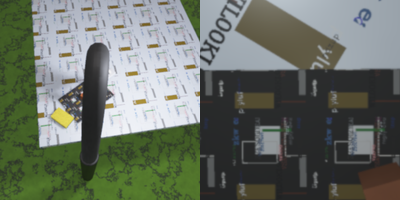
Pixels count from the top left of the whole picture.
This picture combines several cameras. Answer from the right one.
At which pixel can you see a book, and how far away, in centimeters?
(317,195), 30.8 centimeters

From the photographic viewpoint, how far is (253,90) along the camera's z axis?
0.302 meters

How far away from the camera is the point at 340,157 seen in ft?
0.998

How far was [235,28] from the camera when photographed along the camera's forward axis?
310 millimetres

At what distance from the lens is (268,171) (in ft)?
1.010

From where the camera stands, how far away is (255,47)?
31.1 cm

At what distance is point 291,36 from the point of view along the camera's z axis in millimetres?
309
